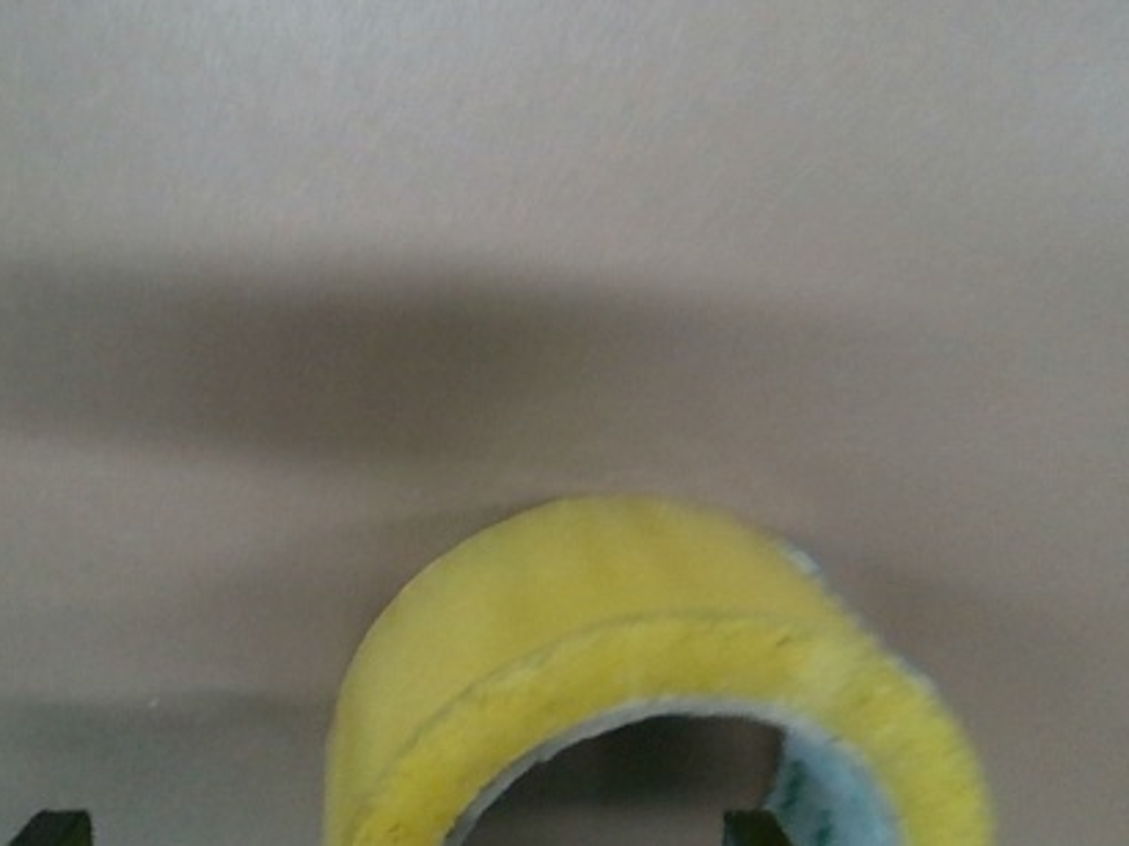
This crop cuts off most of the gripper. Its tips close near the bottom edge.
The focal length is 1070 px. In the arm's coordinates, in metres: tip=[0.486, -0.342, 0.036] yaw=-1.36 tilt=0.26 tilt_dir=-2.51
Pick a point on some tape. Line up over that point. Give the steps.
Tape: at (598, 613)
Where the gripper would land: (409, 834)
Gap right in the picture ~ 0.028 m
Gap up in the picture ~ 0.039 m
Picture right, in the arm's axes = (cos(yaw), sin(yaw)) = (cos(-1.36), sin(-1.36)) = (0.209, -0.978)
Picture up, in the arm's axes = (-sin(yaw), cos(yaw)) = (0.978, 0.209)
Move = gap right * picture right + gap up * picture up = 0.028 * (0.209, -0.978) + 0.039 * (0.978, 0.209) = (0.044, -0.019) m
Goal = tip + move = (0.486, -0.342) + (0.044, -0.019) = (0.530, -0.361) m
Distance to move = sqrt(0.044**2 + (-0.019)**2) = 0.048 m
Lined up to begin with (within 0.02 m)? 0.048 >= 0.02, so no
